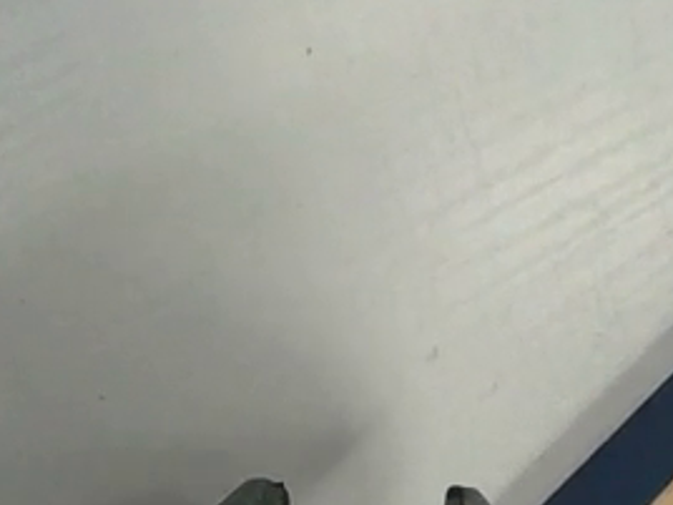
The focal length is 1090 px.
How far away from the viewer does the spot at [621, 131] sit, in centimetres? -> 18.3 centimetres
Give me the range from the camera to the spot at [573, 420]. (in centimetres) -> 18.6 centimetres
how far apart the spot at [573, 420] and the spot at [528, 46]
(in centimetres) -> 6.4 centimetres
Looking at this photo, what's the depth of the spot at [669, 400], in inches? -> 7.6 inches
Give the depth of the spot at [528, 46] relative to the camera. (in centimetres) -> 17.2 centimetres
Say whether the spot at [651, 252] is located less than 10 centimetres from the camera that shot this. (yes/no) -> no
